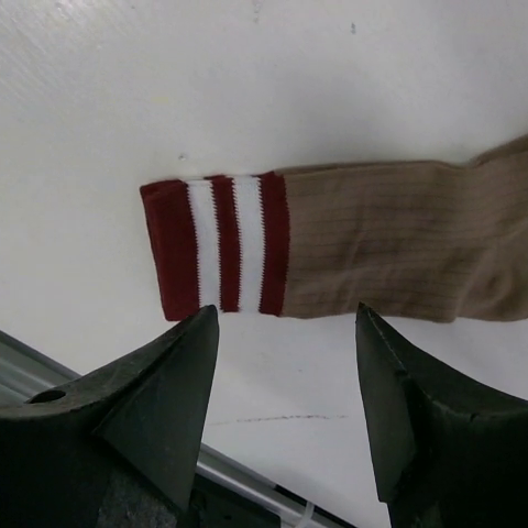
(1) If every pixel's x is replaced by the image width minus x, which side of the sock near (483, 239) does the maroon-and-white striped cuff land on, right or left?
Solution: Right.
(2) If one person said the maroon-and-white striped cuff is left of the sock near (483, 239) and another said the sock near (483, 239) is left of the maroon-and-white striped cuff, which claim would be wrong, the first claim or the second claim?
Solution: The second claim.
